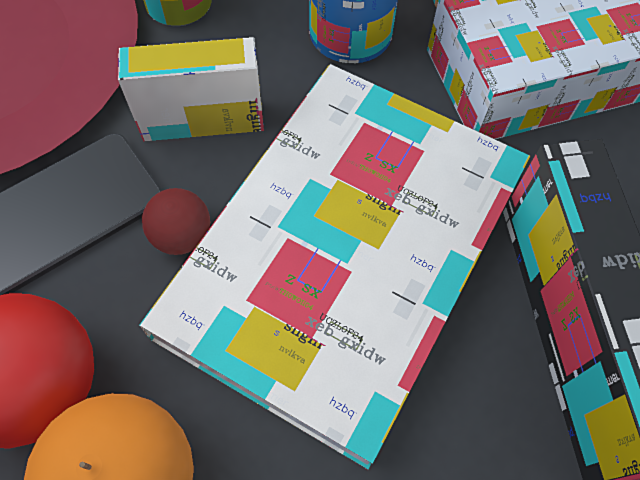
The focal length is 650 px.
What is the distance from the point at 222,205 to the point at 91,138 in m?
0.112

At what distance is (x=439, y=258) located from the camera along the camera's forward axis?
0.399 meters

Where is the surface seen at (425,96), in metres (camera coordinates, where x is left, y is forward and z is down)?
(-0.080, 0.489, -0.108)

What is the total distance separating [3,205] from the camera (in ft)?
1.427

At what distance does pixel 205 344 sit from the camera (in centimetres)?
37.4

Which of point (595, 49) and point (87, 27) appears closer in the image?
point (595, 49)

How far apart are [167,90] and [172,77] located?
1.3 cm

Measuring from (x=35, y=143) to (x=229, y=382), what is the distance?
217mm

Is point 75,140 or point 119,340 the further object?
point 75,140

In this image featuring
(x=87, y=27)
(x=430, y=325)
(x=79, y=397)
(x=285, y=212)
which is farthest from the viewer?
(x=87, y=27)

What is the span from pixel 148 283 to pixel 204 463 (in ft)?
0.393

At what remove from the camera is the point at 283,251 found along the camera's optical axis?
0.400 meters

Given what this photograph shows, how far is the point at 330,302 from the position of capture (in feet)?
1.266

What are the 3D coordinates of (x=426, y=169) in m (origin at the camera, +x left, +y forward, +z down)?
(-0.070, 0.427, -0.046)

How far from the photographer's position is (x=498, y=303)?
41.8 cm

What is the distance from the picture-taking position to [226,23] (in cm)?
51.8

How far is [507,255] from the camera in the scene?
433 mm
